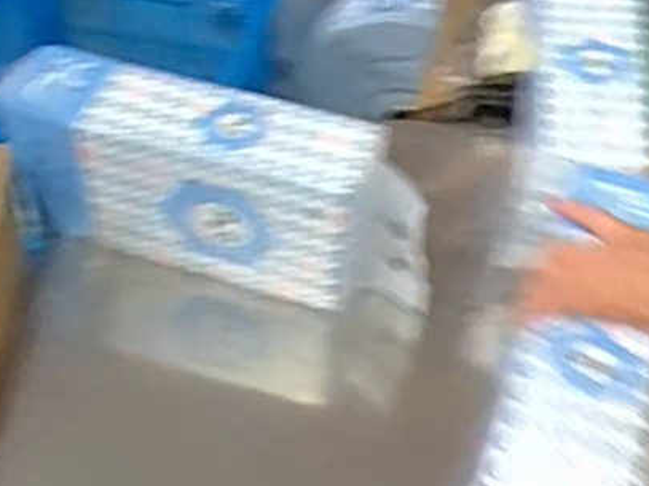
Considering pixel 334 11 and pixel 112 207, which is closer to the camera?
pixel 112 207

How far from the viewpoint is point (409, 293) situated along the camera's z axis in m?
0.824

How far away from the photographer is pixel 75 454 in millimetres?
726

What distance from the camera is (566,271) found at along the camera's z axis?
0.667m

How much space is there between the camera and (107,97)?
797mm

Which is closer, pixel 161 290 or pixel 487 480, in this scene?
pixel 487 480

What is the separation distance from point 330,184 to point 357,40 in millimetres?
1170

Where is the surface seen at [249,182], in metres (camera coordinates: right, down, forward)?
(-0.062, -0.050, 0.754)

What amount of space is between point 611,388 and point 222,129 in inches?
14.79

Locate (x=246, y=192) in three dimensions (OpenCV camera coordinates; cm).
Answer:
(-6.6, -4.3, 76.1)

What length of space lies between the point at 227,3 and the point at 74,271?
108.5 cm

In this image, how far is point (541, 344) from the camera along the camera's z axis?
0.624m

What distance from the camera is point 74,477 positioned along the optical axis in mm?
722

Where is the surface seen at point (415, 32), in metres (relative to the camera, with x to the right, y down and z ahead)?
(0.181, -0.420, 1.832)

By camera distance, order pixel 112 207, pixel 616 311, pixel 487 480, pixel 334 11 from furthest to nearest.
1. pixel 334 11
2. pixel 112 207
3. pixel 616 311
4. pixel 487 480

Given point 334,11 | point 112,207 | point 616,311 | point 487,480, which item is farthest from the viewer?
point 334,11

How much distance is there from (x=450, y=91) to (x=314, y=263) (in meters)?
0.362

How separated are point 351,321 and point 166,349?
0.202 metres

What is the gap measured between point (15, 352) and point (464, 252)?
44.0cm

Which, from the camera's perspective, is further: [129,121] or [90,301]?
[90,301]

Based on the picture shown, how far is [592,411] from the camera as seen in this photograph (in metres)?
0.594

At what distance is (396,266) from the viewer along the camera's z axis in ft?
2.675

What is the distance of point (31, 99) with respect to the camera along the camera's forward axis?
0.793m
